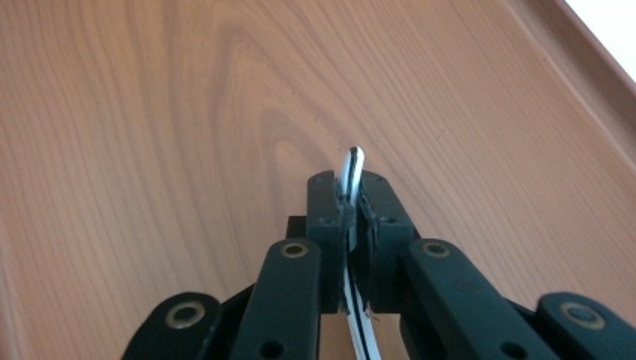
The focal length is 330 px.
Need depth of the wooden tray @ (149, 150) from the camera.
14.2 cm

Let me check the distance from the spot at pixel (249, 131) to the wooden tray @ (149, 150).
4.6 cm

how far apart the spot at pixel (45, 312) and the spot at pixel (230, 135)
10.4 cm

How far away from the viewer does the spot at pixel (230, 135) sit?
14.0 cm

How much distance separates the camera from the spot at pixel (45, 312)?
13.2 cm

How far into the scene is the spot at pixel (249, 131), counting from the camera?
13.9 cm

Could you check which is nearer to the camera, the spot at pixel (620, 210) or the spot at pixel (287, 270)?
the spot at pixel (287, 270)

